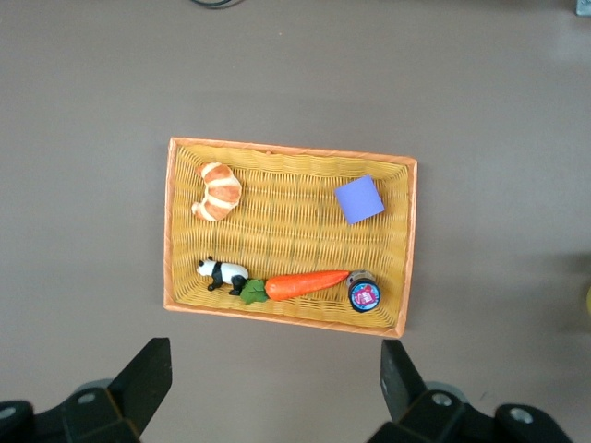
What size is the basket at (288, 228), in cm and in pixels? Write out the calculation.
Actual size ≈ 39.5 cm
Opposite edges: (166, 227), (412, 247)
Apparent size = √((412 - 166)² + (247 - 227)²) = 247 px
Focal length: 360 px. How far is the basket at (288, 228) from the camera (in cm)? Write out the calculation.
Depth = focal length × actual size / apparent size = 360 × 39.5 / 247 = 57.6 cm
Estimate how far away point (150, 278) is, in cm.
65.1
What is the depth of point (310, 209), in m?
0.62
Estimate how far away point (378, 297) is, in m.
0.53
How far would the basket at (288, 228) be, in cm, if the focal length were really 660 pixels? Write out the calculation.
Depth = focal length × actual size / apparent size = 660 × 39.5 / 247 = 105.5 cm
